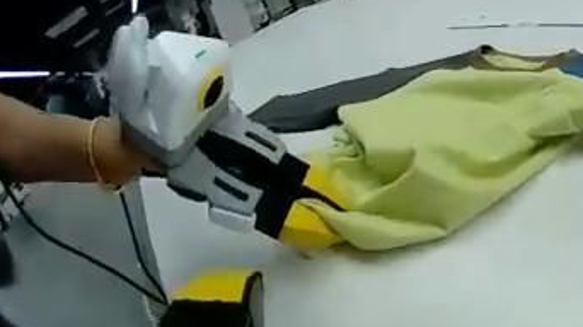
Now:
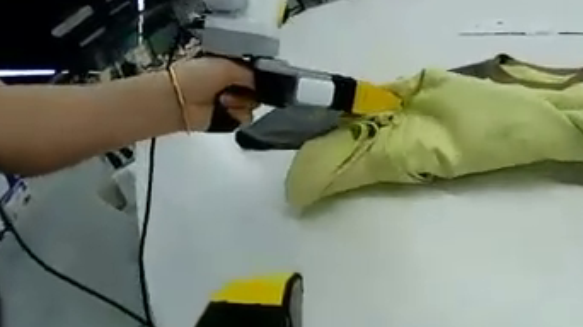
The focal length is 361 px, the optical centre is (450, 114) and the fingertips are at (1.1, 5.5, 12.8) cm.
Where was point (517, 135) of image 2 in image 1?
[495, 118]
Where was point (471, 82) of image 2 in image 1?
[453, 71]
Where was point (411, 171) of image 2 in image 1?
[397, 153]
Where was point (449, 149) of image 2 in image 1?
[431, 133]
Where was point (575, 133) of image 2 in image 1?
[547, 113]
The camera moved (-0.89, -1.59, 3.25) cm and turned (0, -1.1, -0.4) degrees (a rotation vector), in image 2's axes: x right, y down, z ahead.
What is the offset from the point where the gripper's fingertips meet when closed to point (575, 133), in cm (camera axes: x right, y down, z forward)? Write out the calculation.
In image 1: (547, 113)
Lens distortion: too large to triangulate
Estimated depth ≈ 23.1 cm
Right of the camera ≈ 8.4 cm
Down from the camera ≈ 1.3 cm
Offset = (right, down, depth) - fingertips = (8.4, 1.3, 23.1) - (1.1, 5.5, 12.8) = (7.3, -4.2, 10.3) cm
Is that point where the fingertips would close? no
